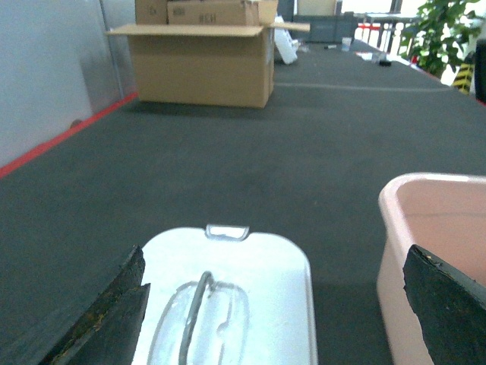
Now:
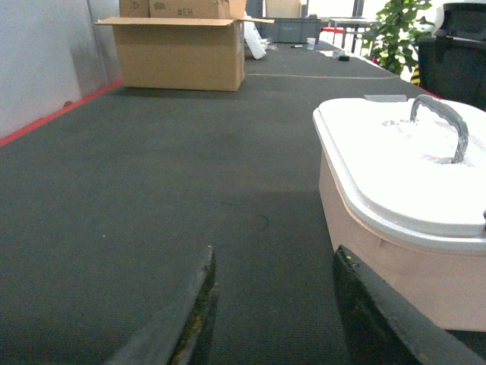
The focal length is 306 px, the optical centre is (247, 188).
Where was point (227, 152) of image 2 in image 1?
[250, 204]
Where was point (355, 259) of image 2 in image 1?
on the gripper
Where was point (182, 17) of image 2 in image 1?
[204, 23]
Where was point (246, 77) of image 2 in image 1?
[275, 89]
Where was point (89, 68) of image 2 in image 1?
[101, 82]
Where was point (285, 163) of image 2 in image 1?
[324, 228]
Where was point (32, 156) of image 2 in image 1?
[17, 202]
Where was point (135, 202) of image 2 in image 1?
hidden
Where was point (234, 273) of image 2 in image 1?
out of view
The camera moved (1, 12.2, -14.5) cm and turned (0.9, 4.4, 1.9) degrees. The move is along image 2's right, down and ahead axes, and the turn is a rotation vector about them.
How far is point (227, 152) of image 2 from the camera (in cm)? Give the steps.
Same point in image 1: (250, 204)
Lens distortion: small
With the camera's turn undone = (250, 204) rotated by (-0.9, -4.4, -1.9) degrees = (227, 209)
Parallax in y = 209 − 152 = 57 px
Pixels from centre = 209 − 188 = 21 px
Depth = (focal length × move down − pixels from centre × move ahead) ÷ parallax = (306 × 12.2 − 21 × (-14.5)) ÷ 57 = (3733.2 − (-304.5)) ÷ 57 = 4037.7 ÷ 57 = 70.8 cm
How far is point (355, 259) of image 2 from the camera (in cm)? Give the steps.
Same point in image 1: it moves with the camera, so can't triangulate
Depth ≈ 9.0 cm
